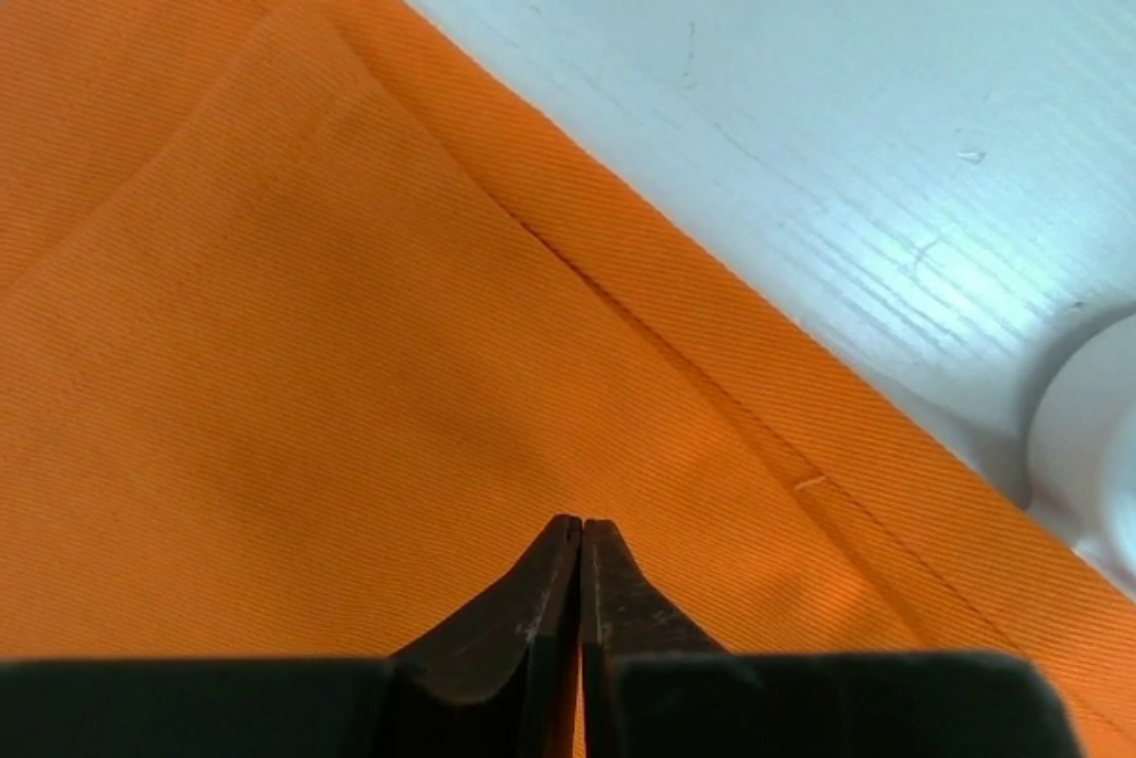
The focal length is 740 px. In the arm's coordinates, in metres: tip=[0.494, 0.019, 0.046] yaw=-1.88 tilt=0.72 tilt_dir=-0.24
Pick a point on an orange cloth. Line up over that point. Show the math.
Orange cloth: pixel (337, 326)
Spot straight below the gripper: (590, 508)
Offset right in the picture ≈ -0.057 m
Offset up in the picture ≈ 0.042 m
Picture right, in the arm's axes = (cos(yaw), sin(yaw)) = (cos(-1.88), sin(-1.88)) = (-0.304, -0.953)
Picture up, in the arm's axes = (-sin(yaw), cos(yaw)) = (0.953, -0.304)
Move = offset right * picture right + offset up * picture up = -0.057 * (-0.304, -0.953) + 0.042 * (0.953, -0.304) = (0.057, 0.042) m
Target = tip + move = (0.494, 0.019) + (0.057, 0.042) = (0.551, 0.061) m
Distance to move = sqrt(0.057^2 + 0.042^2) = 0.071 m
Lined up before moving (within 0.02 m)? 0.071 >= 0.02, so no
